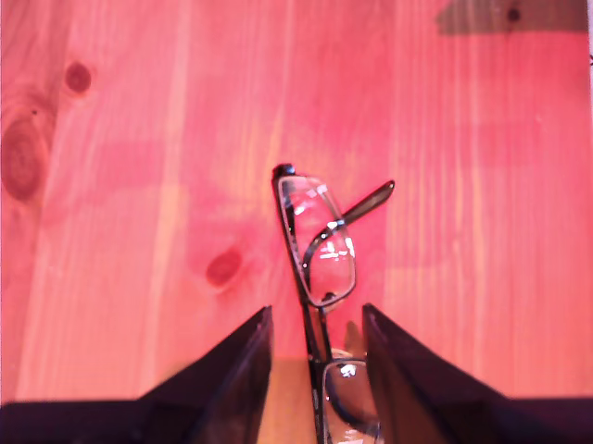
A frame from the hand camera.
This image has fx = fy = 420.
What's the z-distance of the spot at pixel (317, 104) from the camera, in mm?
180 millimetres
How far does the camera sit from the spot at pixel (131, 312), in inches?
6.6 inches
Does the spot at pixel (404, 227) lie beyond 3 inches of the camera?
yes
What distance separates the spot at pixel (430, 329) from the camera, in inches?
6.6 inches
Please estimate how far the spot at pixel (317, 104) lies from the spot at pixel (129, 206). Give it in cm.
9.0 centimetres
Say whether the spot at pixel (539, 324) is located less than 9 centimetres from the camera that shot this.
no
